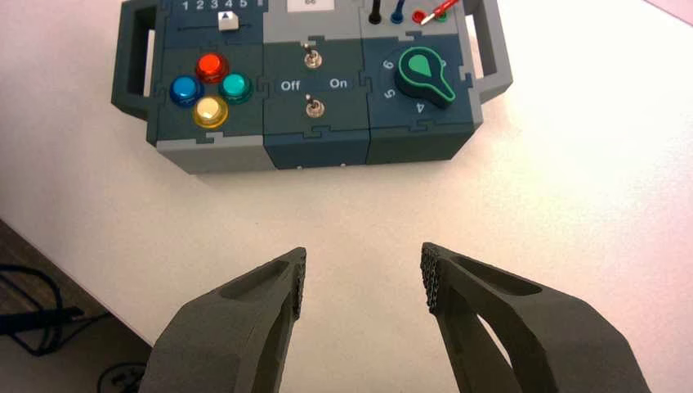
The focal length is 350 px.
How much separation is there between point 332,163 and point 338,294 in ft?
0.467

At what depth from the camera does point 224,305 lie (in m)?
0.083

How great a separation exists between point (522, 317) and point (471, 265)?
0.034 m

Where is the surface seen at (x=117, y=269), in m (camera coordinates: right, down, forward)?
(-0.251, 0.083, 0.380)

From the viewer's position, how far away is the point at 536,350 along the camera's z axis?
0.071m

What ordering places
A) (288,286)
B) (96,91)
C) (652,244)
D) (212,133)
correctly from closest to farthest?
(288,286), (212,133), (652,244), (96,91)

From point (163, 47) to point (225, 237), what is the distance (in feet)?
0.675

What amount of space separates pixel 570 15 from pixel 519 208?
28.5 centimetres

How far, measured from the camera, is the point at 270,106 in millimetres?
333

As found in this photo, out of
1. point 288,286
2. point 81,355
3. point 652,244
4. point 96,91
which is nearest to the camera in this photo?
point 288,286

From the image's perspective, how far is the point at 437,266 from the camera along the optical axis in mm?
122

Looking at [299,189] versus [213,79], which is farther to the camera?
[299,189]

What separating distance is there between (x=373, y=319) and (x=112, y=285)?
11.27 inches

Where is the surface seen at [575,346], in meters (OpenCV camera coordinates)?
(0.047, 0.031, 0.071)

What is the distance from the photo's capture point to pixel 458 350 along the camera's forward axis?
0.109 meters

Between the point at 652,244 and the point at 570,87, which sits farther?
the point at 570,87

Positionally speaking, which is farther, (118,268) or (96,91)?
(96,91)

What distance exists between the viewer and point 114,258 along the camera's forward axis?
0.383 m

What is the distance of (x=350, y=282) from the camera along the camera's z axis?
37.8cm

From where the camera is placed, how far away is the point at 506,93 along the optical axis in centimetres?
43.6

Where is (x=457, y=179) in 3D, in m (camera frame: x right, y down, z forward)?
(0.132, -0.017, 0.408)

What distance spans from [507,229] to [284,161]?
261 millimetres

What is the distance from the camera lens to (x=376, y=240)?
390mm
